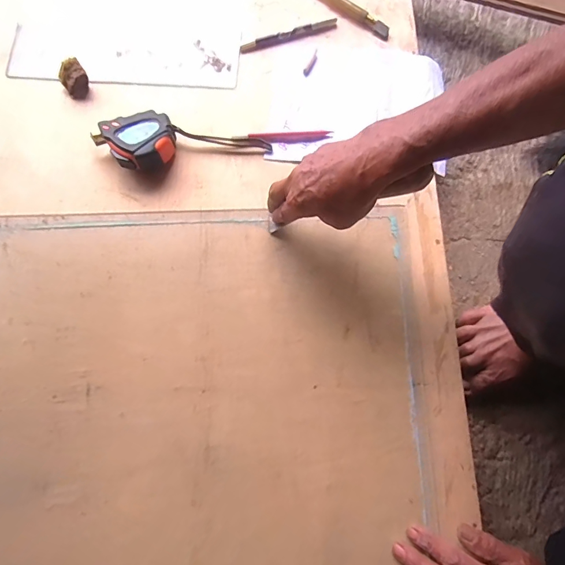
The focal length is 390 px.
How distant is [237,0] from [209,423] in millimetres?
588

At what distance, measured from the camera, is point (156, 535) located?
411 millimetres

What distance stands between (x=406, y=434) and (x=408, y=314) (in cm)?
13.6

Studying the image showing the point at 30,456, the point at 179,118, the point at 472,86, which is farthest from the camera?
the point at 179,118

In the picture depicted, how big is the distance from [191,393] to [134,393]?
0.065 metres

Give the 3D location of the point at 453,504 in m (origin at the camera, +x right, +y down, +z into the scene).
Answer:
(0.183, 0.238, 0.417)

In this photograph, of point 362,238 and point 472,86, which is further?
point 362,238

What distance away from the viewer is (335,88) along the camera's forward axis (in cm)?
54.8

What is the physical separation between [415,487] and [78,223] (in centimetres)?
50.6

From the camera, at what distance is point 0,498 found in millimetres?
421

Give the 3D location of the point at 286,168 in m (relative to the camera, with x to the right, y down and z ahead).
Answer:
(0.005, -0.150, 0.521)

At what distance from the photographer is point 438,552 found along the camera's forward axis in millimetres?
385

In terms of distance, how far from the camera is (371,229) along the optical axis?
1.619 feet

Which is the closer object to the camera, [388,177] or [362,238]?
[388,177]

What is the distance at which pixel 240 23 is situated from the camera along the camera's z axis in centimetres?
57.4

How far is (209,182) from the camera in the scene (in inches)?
20.25

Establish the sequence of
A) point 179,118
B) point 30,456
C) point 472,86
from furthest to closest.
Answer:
point 179,118
point 30,456
point 472,86

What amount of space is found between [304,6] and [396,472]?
63.4 cm

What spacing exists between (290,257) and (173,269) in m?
0.146

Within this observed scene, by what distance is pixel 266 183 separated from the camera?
51.3 cm

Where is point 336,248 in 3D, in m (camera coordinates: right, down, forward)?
(0.067, -0.042, 0.488)

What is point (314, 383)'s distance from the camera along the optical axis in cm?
45.0

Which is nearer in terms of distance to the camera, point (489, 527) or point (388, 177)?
point (388, 177)
